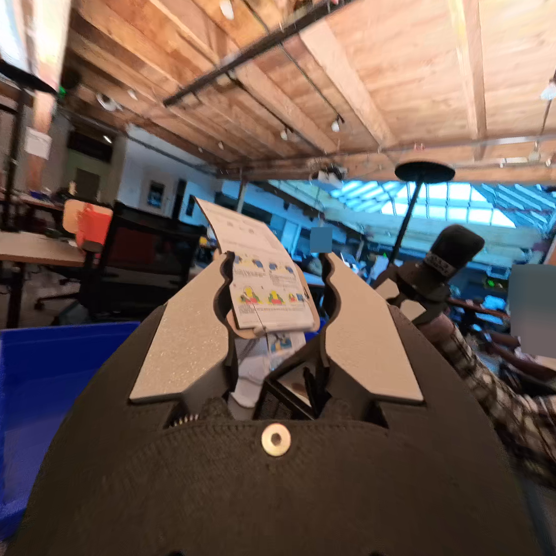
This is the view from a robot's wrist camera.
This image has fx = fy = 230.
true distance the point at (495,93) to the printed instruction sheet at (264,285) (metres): 3.98
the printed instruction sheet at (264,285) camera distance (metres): 0.61
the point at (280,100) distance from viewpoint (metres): 3.73
